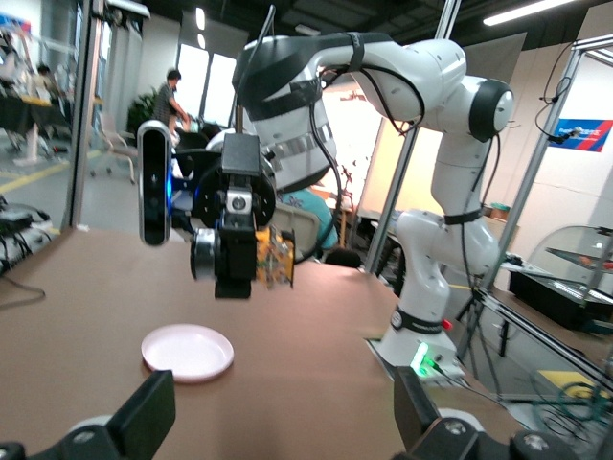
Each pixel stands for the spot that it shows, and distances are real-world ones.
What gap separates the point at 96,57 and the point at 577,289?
2.300 m

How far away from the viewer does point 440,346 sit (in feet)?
3.021

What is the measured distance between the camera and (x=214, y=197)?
0.401m

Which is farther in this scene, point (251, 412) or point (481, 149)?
point (481, 149)

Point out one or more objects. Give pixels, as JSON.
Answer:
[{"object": "orange switch", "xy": [274, 259]}]

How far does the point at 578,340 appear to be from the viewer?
62.03 inches

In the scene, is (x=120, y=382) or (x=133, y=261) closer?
(x=120, y=382)

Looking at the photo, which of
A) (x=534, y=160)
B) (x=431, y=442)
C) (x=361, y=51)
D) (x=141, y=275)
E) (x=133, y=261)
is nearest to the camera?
(x=431, y=442)

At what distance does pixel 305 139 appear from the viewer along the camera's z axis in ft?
1.578

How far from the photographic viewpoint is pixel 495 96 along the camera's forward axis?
2.168ft

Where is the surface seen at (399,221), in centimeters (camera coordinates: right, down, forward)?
(23.1, -3.1, 95.0)

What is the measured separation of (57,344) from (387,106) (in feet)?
2.572

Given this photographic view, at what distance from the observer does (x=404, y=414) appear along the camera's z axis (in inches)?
5.14

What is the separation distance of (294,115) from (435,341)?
69.4 centimetres

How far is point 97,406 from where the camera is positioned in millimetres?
621

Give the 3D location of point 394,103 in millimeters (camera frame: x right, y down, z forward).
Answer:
(141, -217, 616)

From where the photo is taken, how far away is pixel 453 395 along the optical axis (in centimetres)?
91.5

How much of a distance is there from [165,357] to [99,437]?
73.9cm
